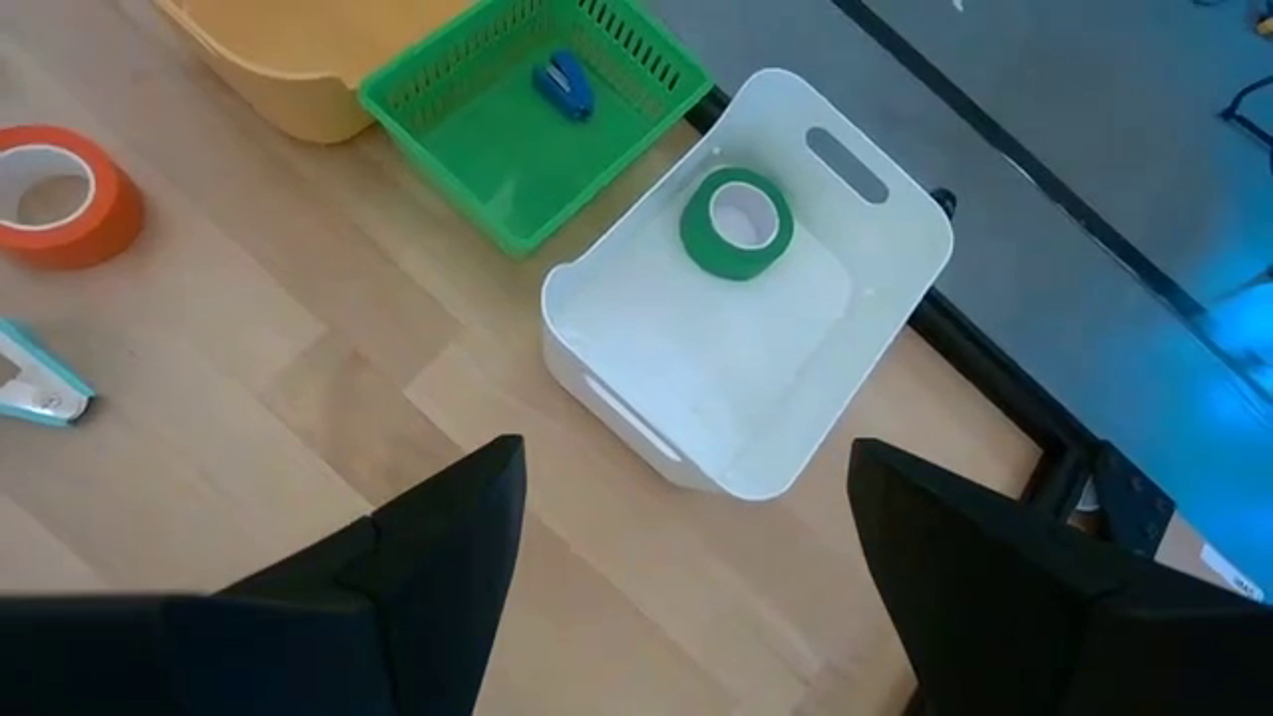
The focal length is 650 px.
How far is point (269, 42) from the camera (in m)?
0.35
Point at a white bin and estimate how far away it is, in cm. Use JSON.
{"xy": [719, 366], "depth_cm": 36.8}
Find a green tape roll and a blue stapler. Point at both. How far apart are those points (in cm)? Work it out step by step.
Green tape roll: pixel (736, 217), depth ≈ 37.3 cm
Blue stapler: pixel (563, 86), depth ≈ 36.8 cm
Offset in the image plane ≈ 12.4 cm
Depth offset = 37.3 - 36.8 = 0.5 cm
Straight-line distance = √(offset in the image plane² + depth offset²) = √(12.4² + 0.5²) = 12.4 cm
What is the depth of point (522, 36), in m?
0.37
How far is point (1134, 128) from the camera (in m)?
1.78
